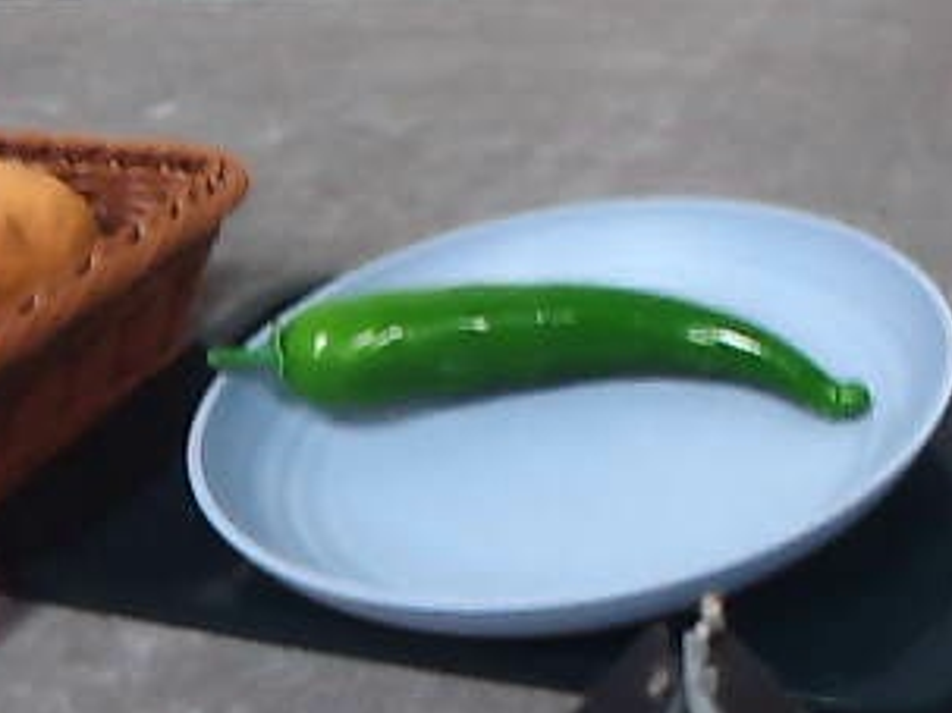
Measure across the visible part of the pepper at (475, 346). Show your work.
Physical size ≈ 14.8 cm
Endpoints: (259, 343), (802, 353)
Size in the image = √((802 − 259)² + (353 − 343)²) = 543 px
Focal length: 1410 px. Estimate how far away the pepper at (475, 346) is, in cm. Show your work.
Distance = focal length × physical size ÷ size in the image = 1410 × 14.8 ÷ 543 = 38.4 cm
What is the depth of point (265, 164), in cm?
59.9
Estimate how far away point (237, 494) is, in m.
0.353
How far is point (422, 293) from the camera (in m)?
0.397
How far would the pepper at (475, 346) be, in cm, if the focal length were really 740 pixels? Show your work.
Distance = focal length × physical size ÷ size in the image = 740 × 14.8 ÷ 543 = 20.2 cm
